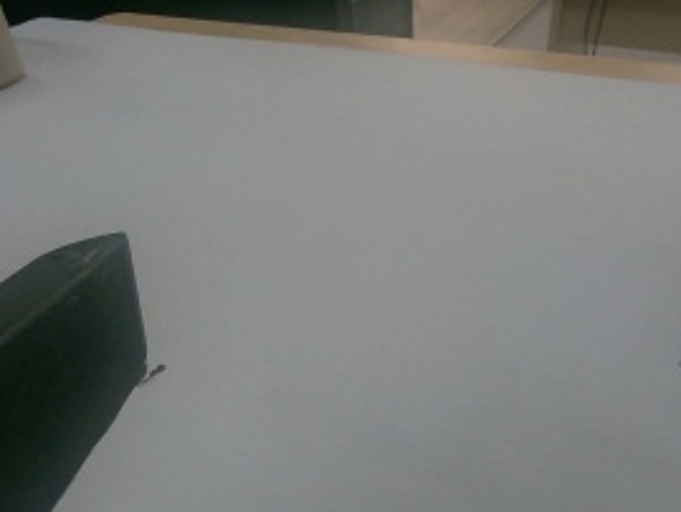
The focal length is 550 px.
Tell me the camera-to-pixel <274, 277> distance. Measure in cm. 25.8
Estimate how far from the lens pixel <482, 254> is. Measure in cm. 25.7
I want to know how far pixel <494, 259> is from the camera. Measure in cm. 25.3
